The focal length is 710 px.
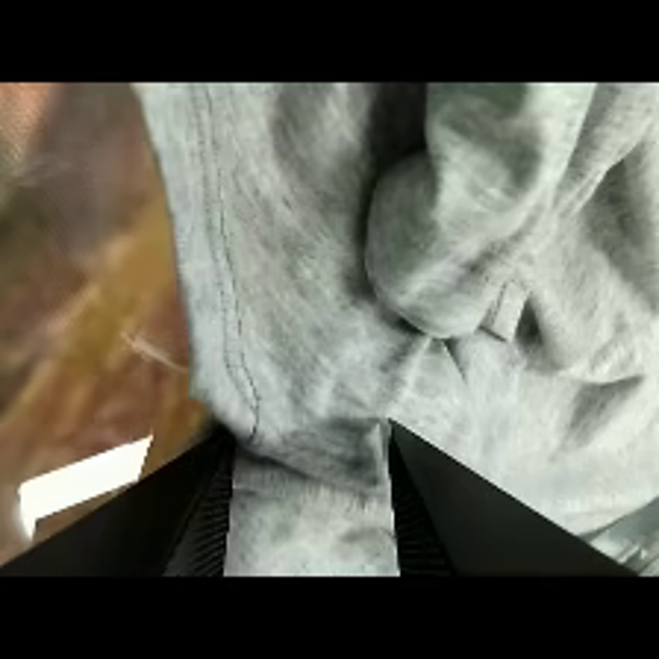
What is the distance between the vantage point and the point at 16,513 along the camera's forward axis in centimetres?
15.2

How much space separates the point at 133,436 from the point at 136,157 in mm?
63

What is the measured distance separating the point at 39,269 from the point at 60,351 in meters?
0.018

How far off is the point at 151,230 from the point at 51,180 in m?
0.021

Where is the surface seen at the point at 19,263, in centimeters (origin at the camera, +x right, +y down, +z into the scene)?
(-5.3, -1.4, 12.9)

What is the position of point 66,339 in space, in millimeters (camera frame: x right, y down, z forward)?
(-48, 0, 140)

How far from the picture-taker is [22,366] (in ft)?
0.452

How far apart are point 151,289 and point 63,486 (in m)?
0.049

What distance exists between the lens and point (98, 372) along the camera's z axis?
0.484 feet

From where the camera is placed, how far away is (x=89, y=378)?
5.79 inches

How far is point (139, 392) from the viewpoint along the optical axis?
0.155 metres

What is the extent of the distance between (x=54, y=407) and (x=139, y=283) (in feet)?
0.103

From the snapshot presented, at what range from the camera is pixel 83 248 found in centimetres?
13.4

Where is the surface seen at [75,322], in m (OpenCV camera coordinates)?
(-0.046, -0.004, 0.140)

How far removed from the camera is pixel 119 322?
0.473 ft

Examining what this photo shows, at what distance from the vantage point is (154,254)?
5.57 inches

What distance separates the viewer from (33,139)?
0.397 ft
